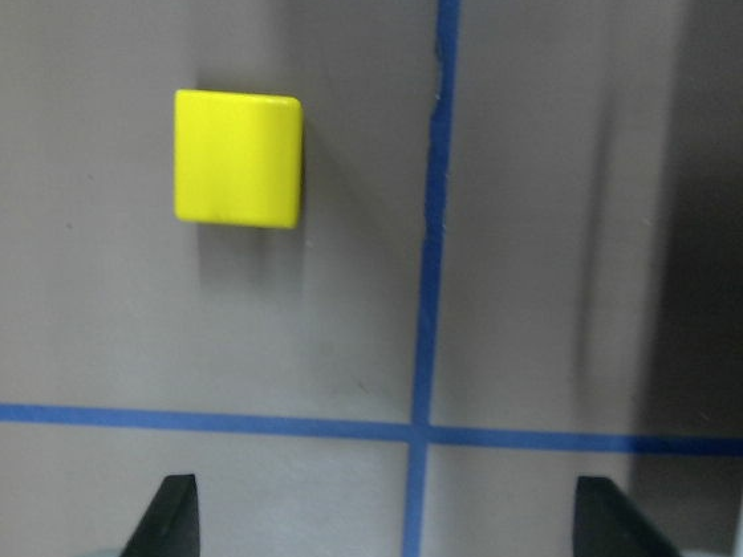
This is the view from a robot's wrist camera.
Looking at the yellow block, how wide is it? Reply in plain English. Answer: 2.1 in wide.
